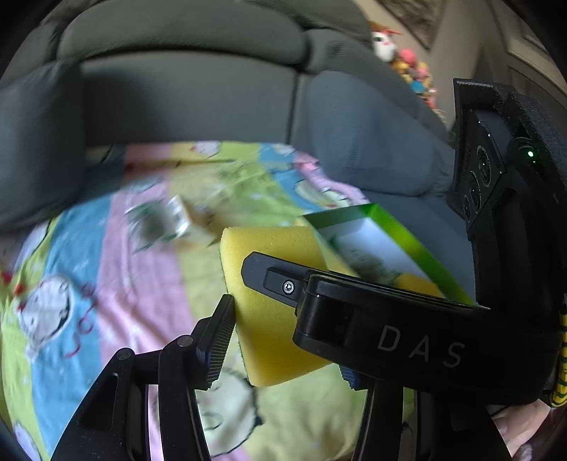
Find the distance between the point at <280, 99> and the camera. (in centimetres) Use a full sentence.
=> The point at <280, 99> has a depth from the camera of 58.8 cm.
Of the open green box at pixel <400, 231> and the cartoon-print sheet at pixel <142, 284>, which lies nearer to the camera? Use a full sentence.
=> Of the open green box at pixel <400, 231> and the cartoon-print sheet at pixel <142, 284>, the one in front from the camera's view is the cartoon-print sheet.
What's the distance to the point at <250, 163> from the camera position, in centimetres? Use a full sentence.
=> The camera sees the point at <250, 163> at a depth of 57.7 cm.
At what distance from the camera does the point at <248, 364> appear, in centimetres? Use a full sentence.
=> The point at <248, 364> sits 11.3 cm from the camera.
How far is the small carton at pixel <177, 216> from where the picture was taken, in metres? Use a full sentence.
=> The estimated depth of the small carton at pixel <177, 216> from the camera is 0.282 m.
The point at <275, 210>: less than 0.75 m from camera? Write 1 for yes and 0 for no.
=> 1
